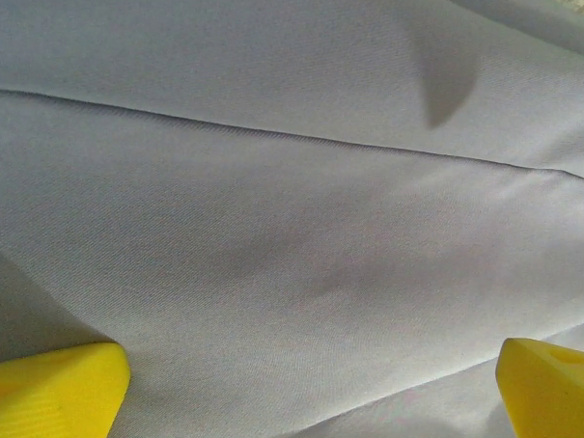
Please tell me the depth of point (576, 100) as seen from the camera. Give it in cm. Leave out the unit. 12.2
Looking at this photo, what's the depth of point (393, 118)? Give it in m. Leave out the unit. 0.097
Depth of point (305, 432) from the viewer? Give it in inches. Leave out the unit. 5.2
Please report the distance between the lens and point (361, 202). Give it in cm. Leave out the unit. 10.4
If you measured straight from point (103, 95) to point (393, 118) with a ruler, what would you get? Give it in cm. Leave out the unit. 6.7
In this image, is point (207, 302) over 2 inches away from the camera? Yes
